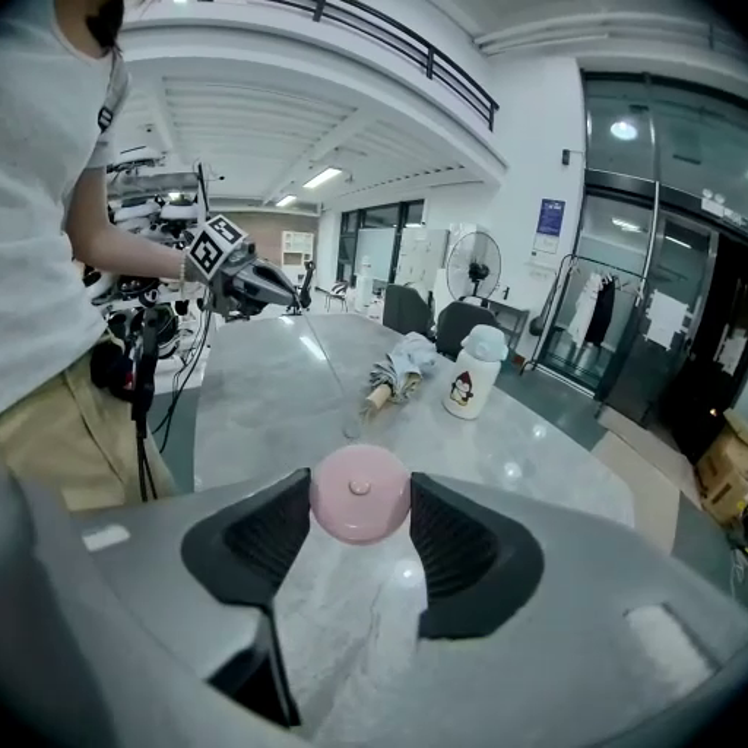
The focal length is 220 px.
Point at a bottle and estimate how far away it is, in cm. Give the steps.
Position in the image: (474, 373)
Edge pixels: (455, 363), (495, 379)
Span in the image = sqrt((495 - 455)^2 + (379 - 363)^2) = 43 px
True span ≈ 8.0 cm
Distance from the camera = focal length * true span / span in the image = 220 * 8.0 / 43 = 40.9 cm
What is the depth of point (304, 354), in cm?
61.2
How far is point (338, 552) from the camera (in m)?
0.195
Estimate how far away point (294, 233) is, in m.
5.170
